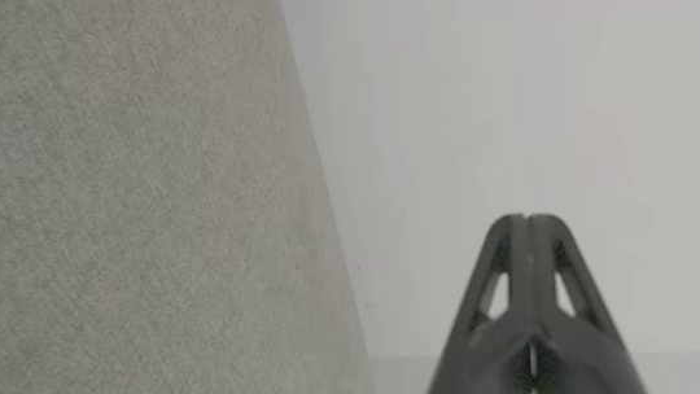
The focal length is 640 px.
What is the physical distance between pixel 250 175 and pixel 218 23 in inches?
2.84

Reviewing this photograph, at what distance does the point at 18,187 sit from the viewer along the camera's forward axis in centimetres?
20.3

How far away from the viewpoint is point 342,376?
0.45 metres

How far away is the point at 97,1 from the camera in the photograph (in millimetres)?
228

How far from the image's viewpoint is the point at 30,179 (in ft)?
0.68

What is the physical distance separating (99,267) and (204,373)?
0.08m

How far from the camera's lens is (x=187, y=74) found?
27.6 cm

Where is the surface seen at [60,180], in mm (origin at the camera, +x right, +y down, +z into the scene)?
(-83, -6, 216)

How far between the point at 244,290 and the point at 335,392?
0.15 m

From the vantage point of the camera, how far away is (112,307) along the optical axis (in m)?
0.24

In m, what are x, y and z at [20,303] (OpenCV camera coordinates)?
(-0.087, 0.028, 0.204)

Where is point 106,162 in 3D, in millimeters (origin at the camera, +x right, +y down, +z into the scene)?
(-77, -12, 234)

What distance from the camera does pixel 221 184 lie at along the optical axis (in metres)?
0.30

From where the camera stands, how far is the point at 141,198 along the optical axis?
25.0cm

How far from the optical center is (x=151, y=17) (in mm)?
254
